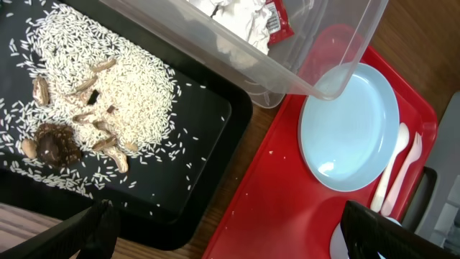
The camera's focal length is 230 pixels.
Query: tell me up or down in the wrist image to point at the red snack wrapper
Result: Up.
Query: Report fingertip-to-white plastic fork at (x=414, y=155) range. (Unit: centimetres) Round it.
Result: 44 cm.
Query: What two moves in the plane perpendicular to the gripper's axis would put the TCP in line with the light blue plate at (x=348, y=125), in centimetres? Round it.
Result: Right 18 cm; down 8 cm.
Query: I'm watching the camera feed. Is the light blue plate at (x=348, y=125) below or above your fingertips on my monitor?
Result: Above.
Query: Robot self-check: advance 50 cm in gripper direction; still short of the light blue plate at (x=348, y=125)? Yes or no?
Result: No.
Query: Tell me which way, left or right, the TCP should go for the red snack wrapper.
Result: Right.
